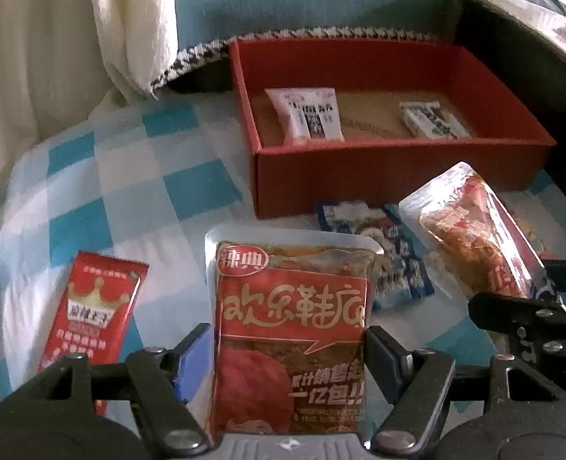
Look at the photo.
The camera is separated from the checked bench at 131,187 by 289mm.
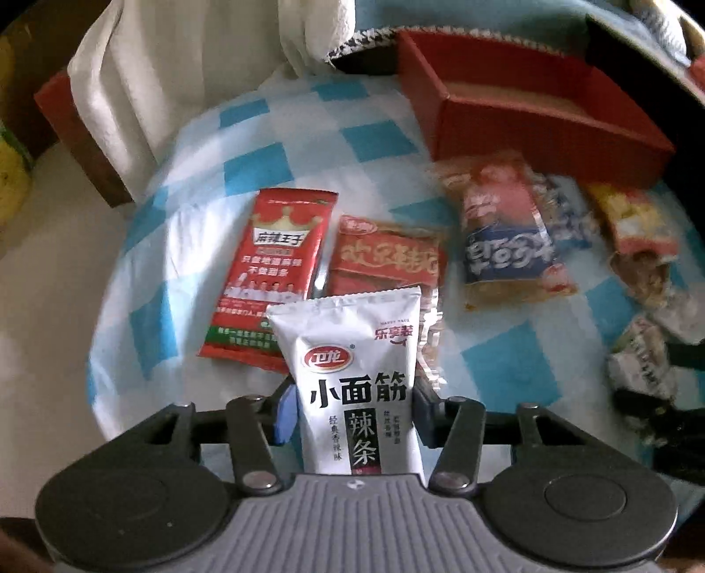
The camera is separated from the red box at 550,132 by 201mm.
